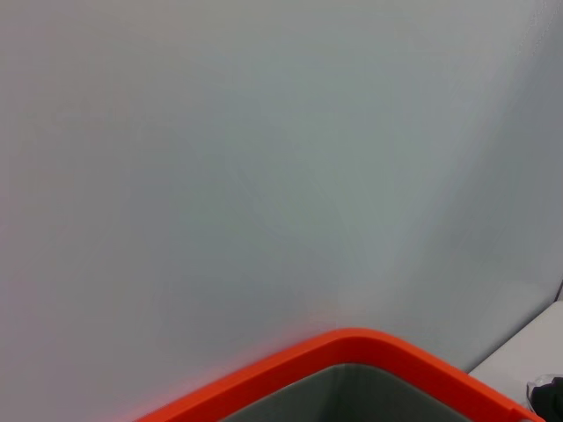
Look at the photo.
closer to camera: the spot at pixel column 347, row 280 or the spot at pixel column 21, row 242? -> the spot at pixel column 21, row 242
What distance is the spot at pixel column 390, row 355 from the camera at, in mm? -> 356 mm
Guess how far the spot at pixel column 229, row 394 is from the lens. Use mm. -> 308 mm
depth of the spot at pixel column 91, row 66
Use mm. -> 189 mm
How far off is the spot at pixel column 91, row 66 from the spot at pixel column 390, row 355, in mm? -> 262 mm
